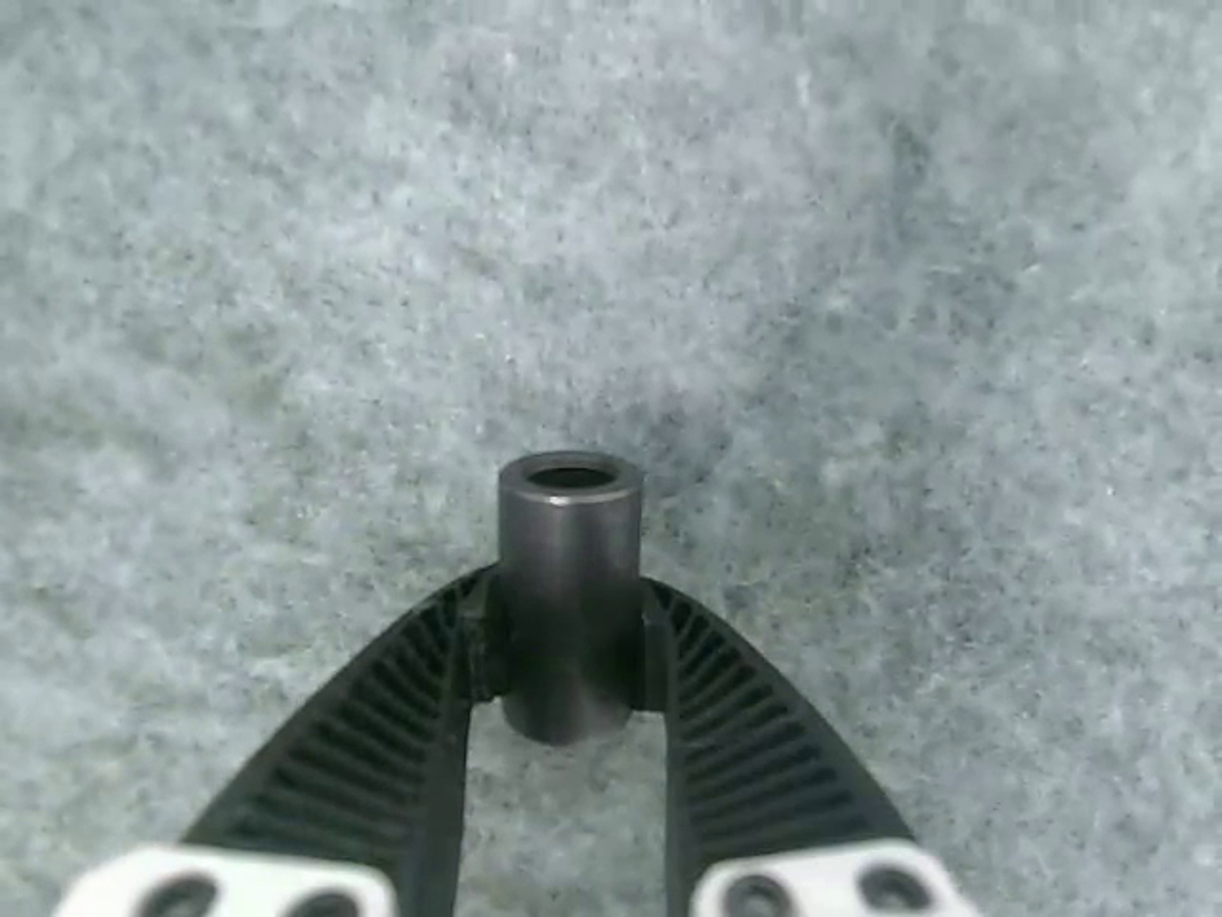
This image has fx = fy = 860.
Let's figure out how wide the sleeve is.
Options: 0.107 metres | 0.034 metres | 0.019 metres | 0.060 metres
0.019 metres

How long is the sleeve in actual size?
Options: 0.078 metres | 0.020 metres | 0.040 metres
0.040 metres

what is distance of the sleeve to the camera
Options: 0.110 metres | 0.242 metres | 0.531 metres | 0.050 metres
0.110 metres

